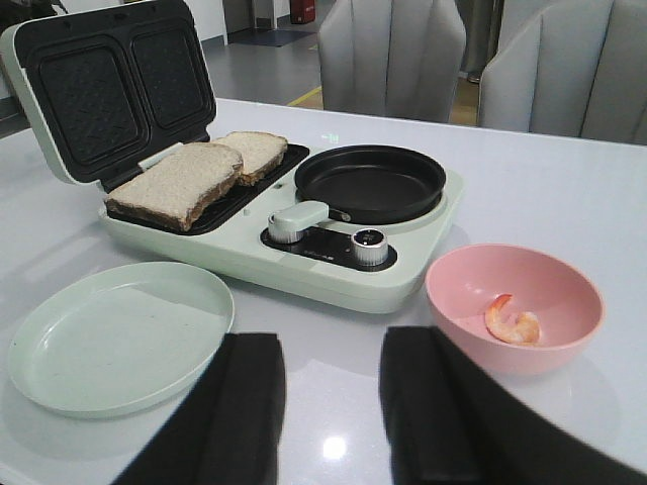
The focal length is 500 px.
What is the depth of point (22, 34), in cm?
46.7
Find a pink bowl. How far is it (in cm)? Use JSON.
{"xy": [463, 280], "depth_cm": 45.1}
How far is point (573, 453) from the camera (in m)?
0.066
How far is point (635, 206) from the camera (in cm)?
62.3
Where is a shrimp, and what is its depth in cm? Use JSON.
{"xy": [524, 332], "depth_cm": 41.8}
